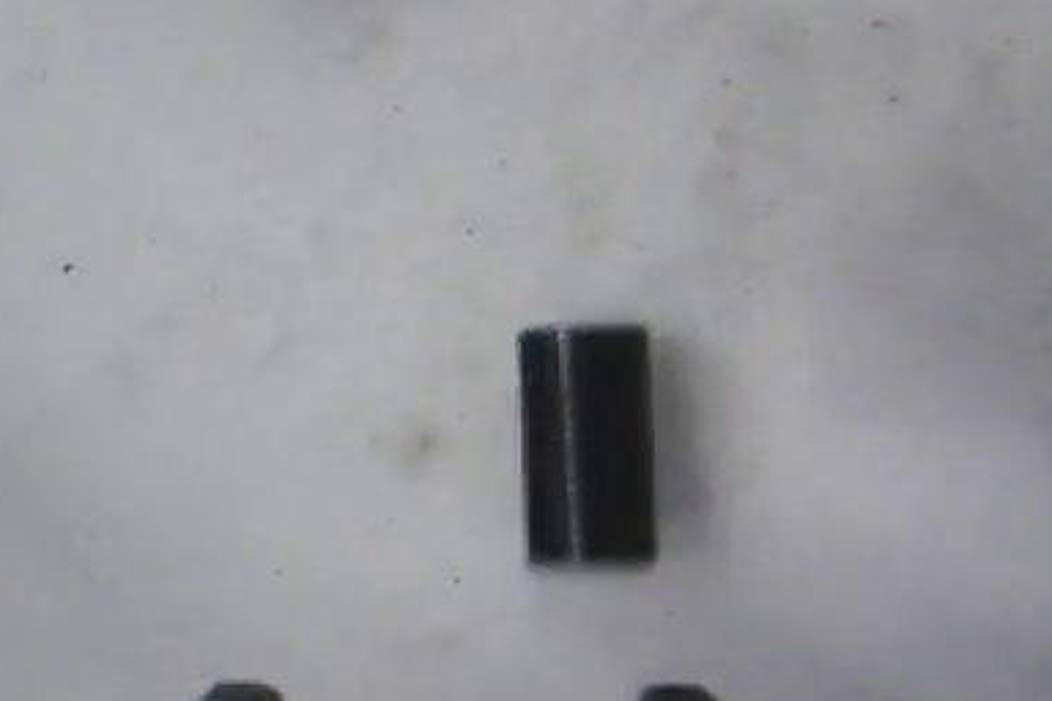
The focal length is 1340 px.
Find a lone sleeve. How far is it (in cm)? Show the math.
Position in the image: (582, 442)
Opposite edges: (583, 328), (590, 563)
Apparent span = sqrt((590 - 583)^2 + (563 - 328)^2) = 235 px
Actual span: about 3.2 cm
Depth = focal length * actual span / apparent span = 1340 * 3.2 / 235 = 18.2 cm
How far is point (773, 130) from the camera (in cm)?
18.6
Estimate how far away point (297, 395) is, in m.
0.210
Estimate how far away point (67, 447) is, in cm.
22.2
